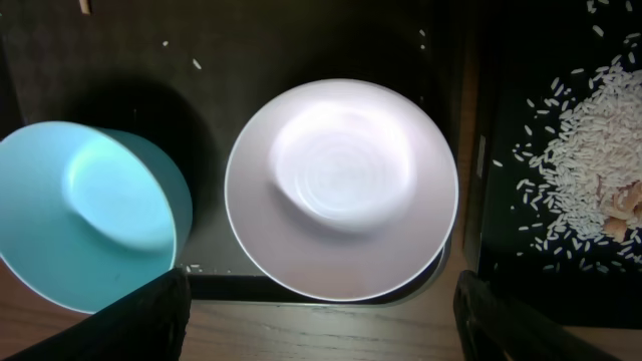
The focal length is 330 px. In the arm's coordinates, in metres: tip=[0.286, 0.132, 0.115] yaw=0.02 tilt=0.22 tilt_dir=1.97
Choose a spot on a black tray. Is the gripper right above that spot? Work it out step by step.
Black tray: at (96, 75)
Spot straight below the gripper: (334, 191)
Offset right in the image ≈ -0.156 m
Offset up in the image ≈ 0.072 m
Image right, in the arm's axes = (cos(yaw), sin(yaw)) = (cos(0.02), sin(0.02)) = (1.000, 0.020)
Image up, in the arm's axes = (-sin(yaw), cos(yaw)) = (-0.020, 1.000)
Move = offset right * image right + offset up * image up = -0.156 * (1.000, 0.020) + 0.072 * (-0.020, 1.000) = (-0.157, 0.069) m
New position = tip + move = (0.286, 0.132) + (-0.157, 0.069) = (0.129, 0.201) m
Distance to move = sqrt((-0.157)^2 + 0.069^2) = 0.171 m
Lined up (within 0.02 m)? 0.171 >= 0.02, so no
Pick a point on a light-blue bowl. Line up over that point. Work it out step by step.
Light-blue bowl: at (96, 201)
Spot straight below the gripper: (334, 191)
Offset right in the image ≈ -0.170 m
Offset up in the image ≈ -0.014 m
Image right, in the arm's axes = (cos(yaw), sin(yaw)) = (cos(0.02), sin(0.02)) = (1.000, 0.020)
Image up, in the arm's axes = (-sin(yaw), cos(yaw)) = (-0.020, 1.000)
Move = offset right * image right + offset up * image up = -0.170 * (1.000, 0.020) + (-0.014) * (-0.020, 1.000) = (-0.170, -0.017) m
New position = tip + move = (0.286, 0.132) + (-0.170, -0.017) = (0.116, 0.115) m
Distance to move = sqrt((-0.170)^2 + (-0.017)^2) = 0.171 m
Lined up before the move (within 0.02 m)? 0.171 >= 0.02, so no
